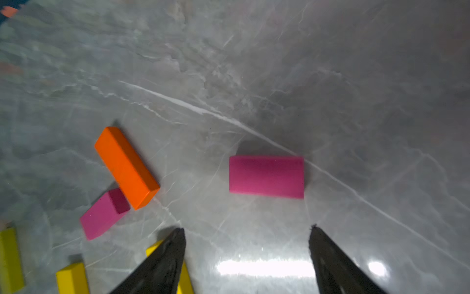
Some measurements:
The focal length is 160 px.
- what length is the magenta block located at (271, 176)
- 5.9 centimetres
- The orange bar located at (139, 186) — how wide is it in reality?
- 3.4 centimetres
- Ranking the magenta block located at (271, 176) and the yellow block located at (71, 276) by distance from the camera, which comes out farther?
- The yellow block
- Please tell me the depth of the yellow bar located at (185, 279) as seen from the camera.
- 16.2 centimetres
